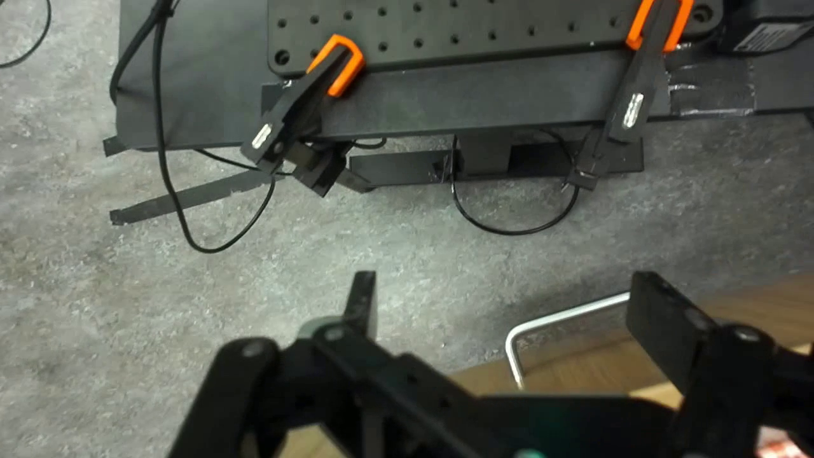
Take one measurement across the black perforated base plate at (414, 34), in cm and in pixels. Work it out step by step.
Real span ≈ 23.9 cm
Edges: (269, 38), (624, 38)
Span in the image = 624 - 269 = 355 px
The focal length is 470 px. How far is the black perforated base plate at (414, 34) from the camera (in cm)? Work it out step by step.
Depth = focal length * real span / span in the image = 470 * 23.9 / 355 = 31.6 cm
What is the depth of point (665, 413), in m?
0.090
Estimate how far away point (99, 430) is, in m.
1.236
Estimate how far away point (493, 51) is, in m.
0.306
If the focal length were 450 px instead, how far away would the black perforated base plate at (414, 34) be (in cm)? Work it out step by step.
Depth = focal length * real span / span in the image = 450 * 23.9 / 355 = 30.3 cm
